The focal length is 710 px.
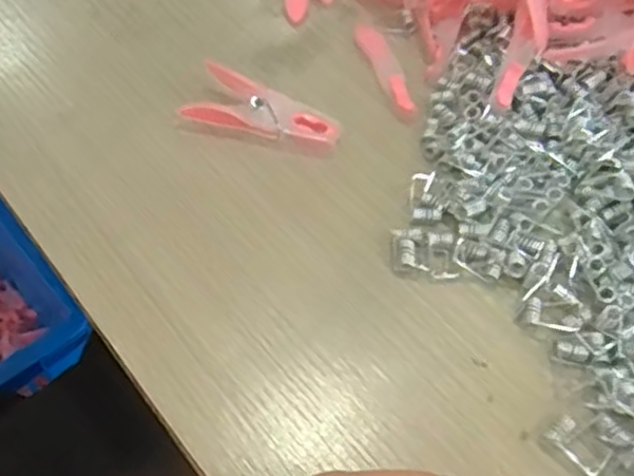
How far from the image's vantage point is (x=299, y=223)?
33.4 centimetres

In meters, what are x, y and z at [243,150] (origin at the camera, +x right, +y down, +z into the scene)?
(-0.038, -0.044, 0.361)

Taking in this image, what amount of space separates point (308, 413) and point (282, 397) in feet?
0.040

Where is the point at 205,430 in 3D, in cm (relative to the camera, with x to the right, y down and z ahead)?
(-4.3, 7.4, 27.2)

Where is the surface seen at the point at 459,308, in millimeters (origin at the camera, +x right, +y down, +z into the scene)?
(62, 31, 312)

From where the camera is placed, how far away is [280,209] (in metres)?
0.339

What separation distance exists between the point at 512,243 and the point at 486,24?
146 mm

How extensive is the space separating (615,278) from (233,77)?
0.678 feet

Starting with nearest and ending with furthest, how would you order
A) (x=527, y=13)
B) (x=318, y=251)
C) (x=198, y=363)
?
1. (x=198, y=363)
2. (x=318, y=251)
3. (x=527, y=13)

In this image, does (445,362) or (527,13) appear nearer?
(445,362)

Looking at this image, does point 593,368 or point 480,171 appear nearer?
point 593,368

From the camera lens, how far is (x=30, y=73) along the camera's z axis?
0.372 metres

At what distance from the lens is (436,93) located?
14.93 inches

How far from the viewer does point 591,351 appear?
0.971 feet

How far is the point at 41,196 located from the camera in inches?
12.94

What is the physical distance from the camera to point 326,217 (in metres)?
0.337

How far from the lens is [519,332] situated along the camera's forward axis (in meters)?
0.305

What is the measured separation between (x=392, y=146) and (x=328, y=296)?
96mm

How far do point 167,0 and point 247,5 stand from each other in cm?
5.0

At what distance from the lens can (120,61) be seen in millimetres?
393

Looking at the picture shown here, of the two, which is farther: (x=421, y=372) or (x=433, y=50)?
(x=433, y=50)

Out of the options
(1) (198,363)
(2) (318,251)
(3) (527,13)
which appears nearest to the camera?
(1) (198,363)

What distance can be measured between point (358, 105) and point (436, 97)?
0.041 m
